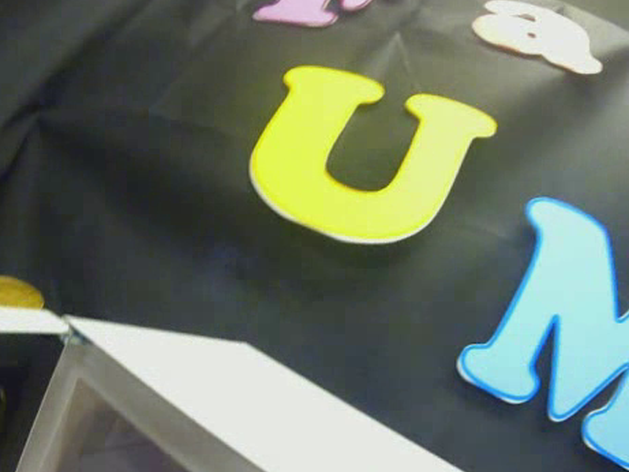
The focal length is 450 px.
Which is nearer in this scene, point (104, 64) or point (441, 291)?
point (441, 291)

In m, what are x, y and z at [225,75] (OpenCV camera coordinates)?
(-0.140, -0.348, 0.764)

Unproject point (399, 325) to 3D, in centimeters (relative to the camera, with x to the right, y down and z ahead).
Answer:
(11.3, 12.5, 55.2)

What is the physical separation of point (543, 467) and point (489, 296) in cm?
26.0

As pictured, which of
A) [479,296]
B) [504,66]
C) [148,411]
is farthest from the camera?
[504,66]

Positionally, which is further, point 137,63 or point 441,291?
point 137,63

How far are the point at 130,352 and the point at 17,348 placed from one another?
0.231ft

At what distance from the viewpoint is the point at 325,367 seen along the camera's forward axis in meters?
0.55

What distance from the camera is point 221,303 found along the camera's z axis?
0.61 meters

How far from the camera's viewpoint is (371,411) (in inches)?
20.43

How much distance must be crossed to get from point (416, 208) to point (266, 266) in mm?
230

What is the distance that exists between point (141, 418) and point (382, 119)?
605mm

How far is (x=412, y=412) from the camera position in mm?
507

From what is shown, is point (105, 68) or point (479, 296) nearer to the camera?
point (479, 296)

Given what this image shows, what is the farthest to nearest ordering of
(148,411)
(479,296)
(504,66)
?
1. (504,66)
2. (479,296)
3. (148,411)

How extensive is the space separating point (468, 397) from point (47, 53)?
1.08 metres

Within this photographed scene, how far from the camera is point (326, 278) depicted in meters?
0.59

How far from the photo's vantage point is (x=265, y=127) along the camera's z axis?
70.0 centimetres

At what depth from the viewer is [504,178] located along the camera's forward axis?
0.60 metres

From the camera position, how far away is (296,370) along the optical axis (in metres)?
0.56

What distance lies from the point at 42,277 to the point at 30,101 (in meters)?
0.45

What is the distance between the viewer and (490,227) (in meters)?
0.57

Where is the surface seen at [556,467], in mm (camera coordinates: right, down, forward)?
(342, 294, 435)
